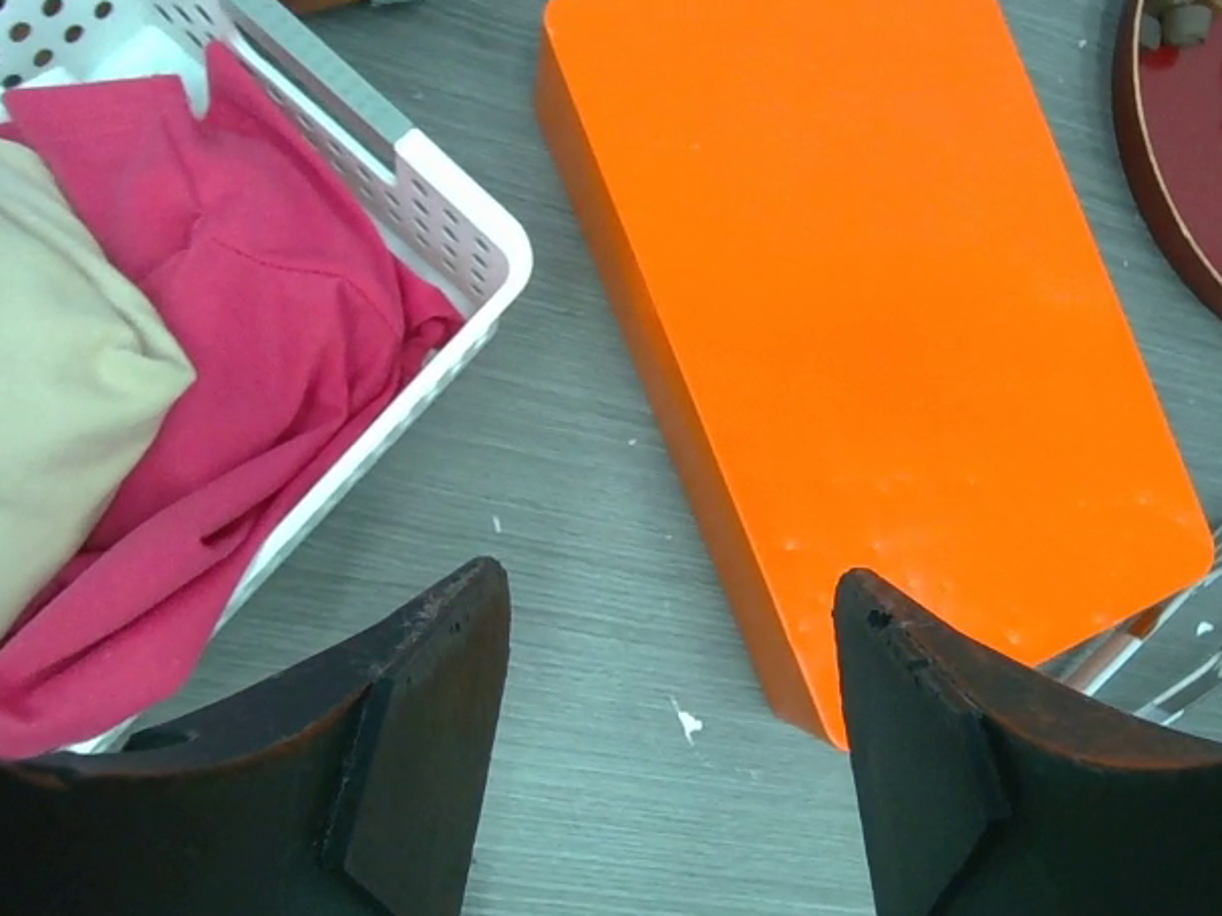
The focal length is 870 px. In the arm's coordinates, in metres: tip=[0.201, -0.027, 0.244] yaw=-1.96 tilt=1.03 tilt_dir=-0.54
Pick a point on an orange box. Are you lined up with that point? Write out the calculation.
Orange box: pixel (880, 337)
Going straight down, the gripper lands at: (547, 595)
Gap right in the image ≈ 0.125 m
Gap up in the image ≈ 0.102 m
Image right, in the arm's axes = (cos(yaw), sin(yaw)) = (cos(-1.96), sin(-1.96)) = (-0.379, -0.925)
Image up, in the arm's axes = (-sin(yaw), cos(yaw)) = (0.925, -0.379)
Move = gap right × image right + gap up × image up = 0.125 × (-0.379, -0.925) + 0.102 × (0.925, -0.379) = (0.047, -0.154) m
New position = tip + move = (0.201, -0.027) + (0.047, -0.154) = (0.248, -0.181) m
Length of the move = √(0.047² + (-0.154)²) = 0.161 m
Lined up (within 0.02 m)? 0.161 ≥ 0.02, so no
